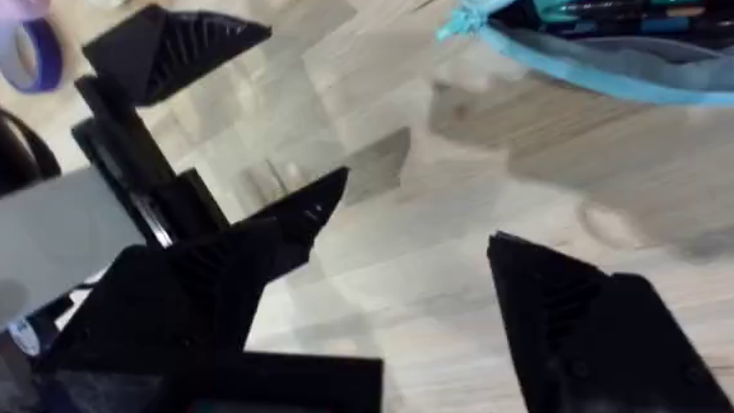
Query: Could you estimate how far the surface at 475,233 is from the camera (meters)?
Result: 0.394 meters
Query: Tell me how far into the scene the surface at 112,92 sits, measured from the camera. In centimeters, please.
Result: 28.1 centimeters
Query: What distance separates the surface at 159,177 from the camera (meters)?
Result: 0.286 meters
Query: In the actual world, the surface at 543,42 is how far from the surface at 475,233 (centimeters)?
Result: 17.6 centimeters
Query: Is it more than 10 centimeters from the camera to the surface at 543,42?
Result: yes
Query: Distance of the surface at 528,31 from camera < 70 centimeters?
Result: yes
